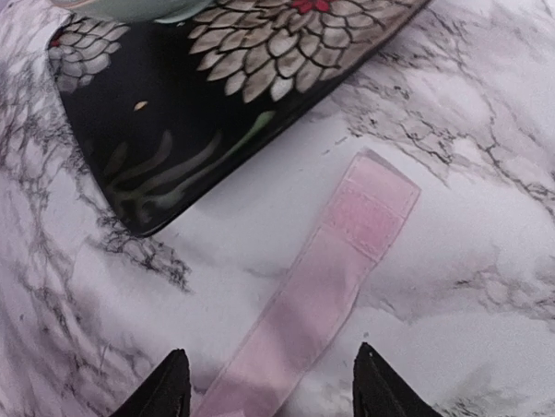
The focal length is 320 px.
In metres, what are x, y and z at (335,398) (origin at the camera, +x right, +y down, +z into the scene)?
(0.024, 0.077, 0.113)

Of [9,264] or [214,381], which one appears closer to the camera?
[214,381]

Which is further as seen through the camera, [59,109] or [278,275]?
[59,109]

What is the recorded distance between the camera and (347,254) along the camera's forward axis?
0.124 m

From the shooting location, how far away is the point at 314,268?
0.412 ft

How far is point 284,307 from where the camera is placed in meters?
0.125

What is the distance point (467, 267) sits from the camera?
4.37 inches

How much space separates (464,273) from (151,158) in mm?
144

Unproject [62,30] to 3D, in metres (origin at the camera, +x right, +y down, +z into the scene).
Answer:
(-0.156, -0.130, 0.169)

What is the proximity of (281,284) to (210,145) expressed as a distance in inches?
2.56

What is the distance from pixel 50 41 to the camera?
0.550ft

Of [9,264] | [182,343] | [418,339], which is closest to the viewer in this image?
[418,339]

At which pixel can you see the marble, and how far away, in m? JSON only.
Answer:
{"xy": [458, 154], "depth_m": 0.120}

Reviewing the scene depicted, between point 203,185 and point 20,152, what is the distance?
19.4 cm

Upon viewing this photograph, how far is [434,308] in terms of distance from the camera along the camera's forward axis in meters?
0.111

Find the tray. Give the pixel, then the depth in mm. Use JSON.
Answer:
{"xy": [183, 108], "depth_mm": 143}

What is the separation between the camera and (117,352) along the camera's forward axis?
139 millimetres

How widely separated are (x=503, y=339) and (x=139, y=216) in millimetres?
158

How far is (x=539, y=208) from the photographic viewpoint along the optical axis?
106mm
